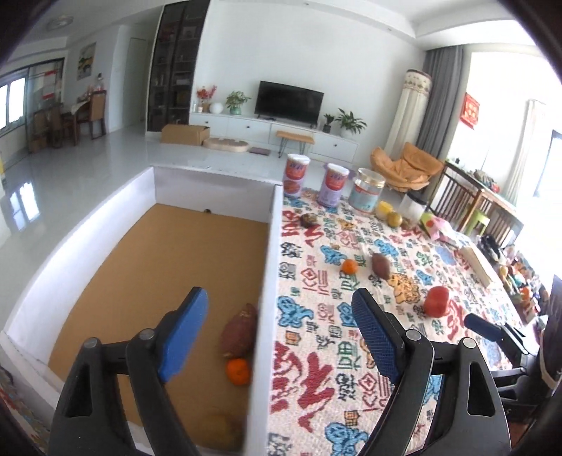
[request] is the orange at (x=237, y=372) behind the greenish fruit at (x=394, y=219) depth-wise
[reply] no
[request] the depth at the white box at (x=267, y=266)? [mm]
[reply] Maybe 255 millimeters.
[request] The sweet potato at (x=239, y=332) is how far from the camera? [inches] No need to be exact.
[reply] The sweet potato at (x=239, y=332) sits about 9 inches away.
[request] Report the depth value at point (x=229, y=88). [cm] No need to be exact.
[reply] About 251 centimeters.
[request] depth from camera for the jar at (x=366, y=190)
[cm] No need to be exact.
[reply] Depth: 59 centimeters.
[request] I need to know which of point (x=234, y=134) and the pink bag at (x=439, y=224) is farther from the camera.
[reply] I think point (x=234, y=134).
